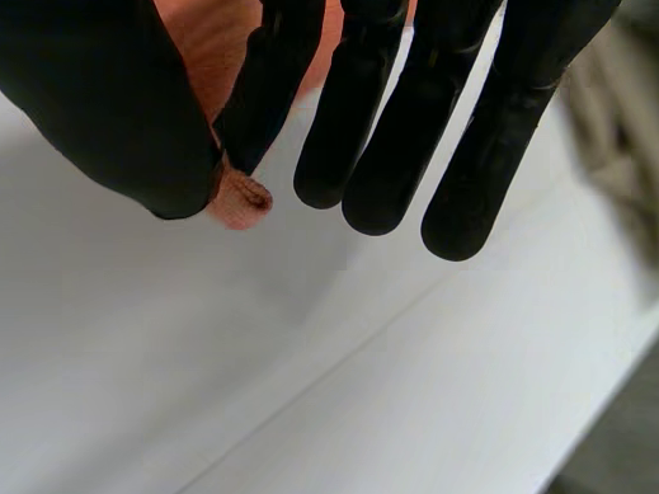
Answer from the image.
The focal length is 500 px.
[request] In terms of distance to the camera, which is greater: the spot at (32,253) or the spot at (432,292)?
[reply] The spot at (432,292).
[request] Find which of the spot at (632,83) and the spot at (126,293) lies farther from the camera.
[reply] The spot at (632,83).
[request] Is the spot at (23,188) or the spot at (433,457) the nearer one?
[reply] The spot at (23,188).
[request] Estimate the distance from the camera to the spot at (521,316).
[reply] Roughly 10.2 in.
